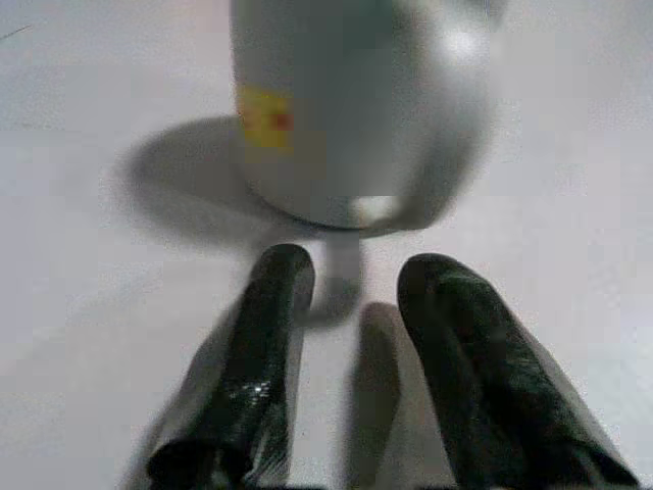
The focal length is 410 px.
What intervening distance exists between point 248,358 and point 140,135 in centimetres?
12.0

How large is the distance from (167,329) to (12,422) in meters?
0.034

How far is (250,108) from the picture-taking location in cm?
10.8

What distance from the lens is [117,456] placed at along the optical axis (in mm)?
83

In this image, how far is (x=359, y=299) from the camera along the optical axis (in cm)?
11.5

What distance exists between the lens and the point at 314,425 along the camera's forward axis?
0.292ft

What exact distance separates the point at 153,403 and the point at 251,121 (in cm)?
7.3

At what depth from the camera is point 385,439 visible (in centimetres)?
8.8

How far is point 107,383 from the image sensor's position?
0.092m

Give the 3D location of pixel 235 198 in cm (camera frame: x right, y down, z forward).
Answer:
(-3.0, -1.4, 13.5)

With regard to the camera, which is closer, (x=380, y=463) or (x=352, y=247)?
(x=380, y=463)

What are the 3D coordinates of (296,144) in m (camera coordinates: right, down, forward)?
(-0.008, -0.025, 0.107)

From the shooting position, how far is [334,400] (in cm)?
9.3

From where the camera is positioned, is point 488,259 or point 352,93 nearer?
point 352,93

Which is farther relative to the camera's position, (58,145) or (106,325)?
(58,145)

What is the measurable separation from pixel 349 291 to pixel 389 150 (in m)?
0.040

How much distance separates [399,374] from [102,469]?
0.214 feet

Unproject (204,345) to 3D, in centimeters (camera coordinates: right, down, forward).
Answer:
(-3.0, 2.5, 9.9)

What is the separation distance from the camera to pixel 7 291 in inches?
4.07

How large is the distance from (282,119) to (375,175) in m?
0.028

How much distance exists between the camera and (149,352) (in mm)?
98
